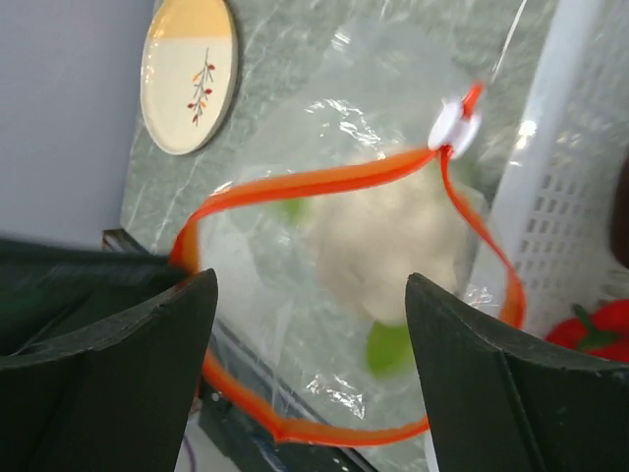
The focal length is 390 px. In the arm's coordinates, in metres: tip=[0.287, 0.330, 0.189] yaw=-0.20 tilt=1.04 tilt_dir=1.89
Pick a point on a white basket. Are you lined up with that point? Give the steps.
White basket: at (551, 208)
Spot straight below the gripper: (475, 253)
Offset right in the image: about 0.063 m
Offset up in the image: about 0.029 m
Image right, in the arm's axes = (cos(yaw), sin(yaw)) = (cos(-0.20), sin(-0.20)) = (0.980, -0.199)
Image up, in the arm's axes = (-sin(yaw), cos(yaw)) = (0.199, 0.980)
Move = offset right * image right + offset up * image up = 0.063 * (0.980, -0.199) + 0.029 * (0.199, 0.980) = (0.068, 0.016) m
Target = tip + move = (0.287, 0.330) + (0.068, 0.016) = (0.355, 0.346) m
Distance to move = sqrt(0.068^2 + 0.016^2) = 0.070 m
Lined up (within 0.02 m)? 0.070 >= 0.02, so no
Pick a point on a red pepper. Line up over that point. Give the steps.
Red pepper: at (600, 334)
Spot straight below the gripper: (475, 253)
Offset right in the image: about 0.080 m
Offset up in the image: about -0.035 m
Image right, in the arm's axes = (cos(yaw), sin(yaw)) = (cos(-0.20), sin(-0.20)) = (0.980, -0.199)
Image up, in the arm's axes = (-sin(yaw), cos(yaw)) = (0.199, 0.980)
Move = offset right * image right + offset up * image up = 0.080 * (0.980, -0.199) + (-0.035) * (0.199, 0.980) = (0.071, -0.050) m
Target = tip + move = (0.287, 0.330) + (0.071, -0.050) = (0.358, 0.280) m
Distance to move = sqrt(0.071^2 + (-0.050)^2) = 0.087 m
Lined up before the move (within 0.02 m)? 0.087 >= 0.02, so no
